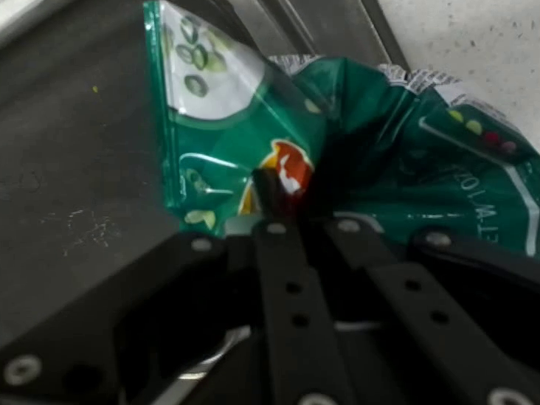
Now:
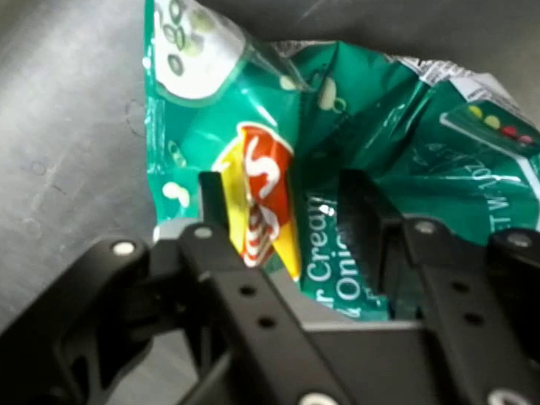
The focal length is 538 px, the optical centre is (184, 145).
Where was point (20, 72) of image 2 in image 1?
out of view
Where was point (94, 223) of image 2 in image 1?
out of view
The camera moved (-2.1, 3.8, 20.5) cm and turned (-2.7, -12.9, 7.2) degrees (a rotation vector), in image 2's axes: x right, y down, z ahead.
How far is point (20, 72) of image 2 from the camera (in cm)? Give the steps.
Match in image 1: out of view, so can't triangulate
Depth ≈ 21.7 cm
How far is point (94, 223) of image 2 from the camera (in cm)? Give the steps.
Match in image 1: out of view, so can't triangulate
Depth ≈ 25.2 cm
